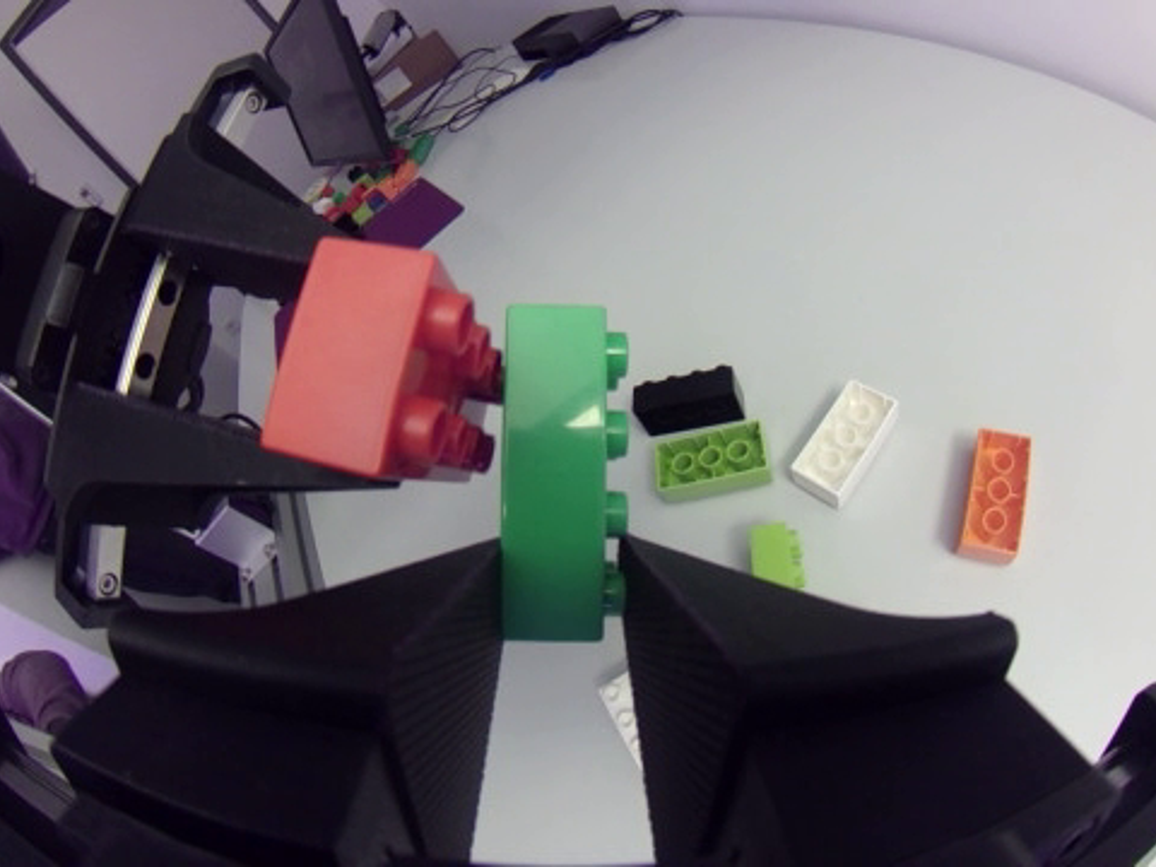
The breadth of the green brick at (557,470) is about 2.2 centimeters.
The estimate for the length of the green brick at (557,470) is 7.5 centimeters.
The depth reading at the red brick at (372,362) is 6.8 centimeters.
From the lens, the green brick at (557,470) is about 11.8 centimeters away.
